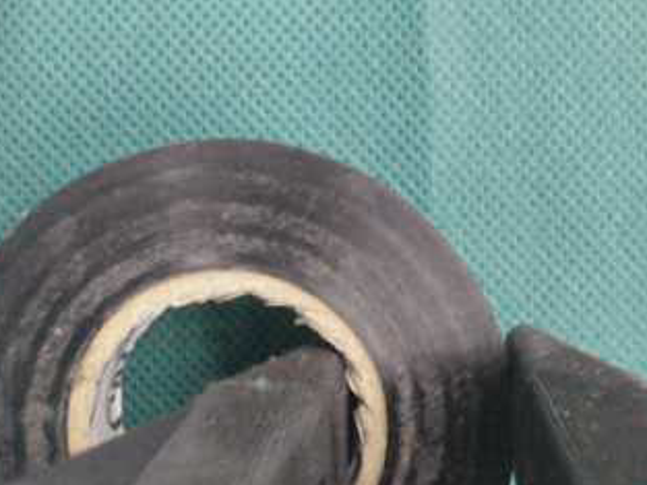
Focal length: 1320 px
straight-line distance the black tape roll near x=220, y=209 to the point at x=577, y=289 ... 5.3 centimeters.
straight-line distance the point at x=160, y=240 to the point at x=619, y=409 ... 5.3 centimeters.
the point at x=71, y=213 to the point at x=544, y=110 straight line ... 6.2 centimeters.
measured distance the point at x=528, y=1 to the point at x=261, y=273 ... 5.4 centimeters.
measured depth of the black tape roll near x=220, y=209 ... 14.3 centimeters.
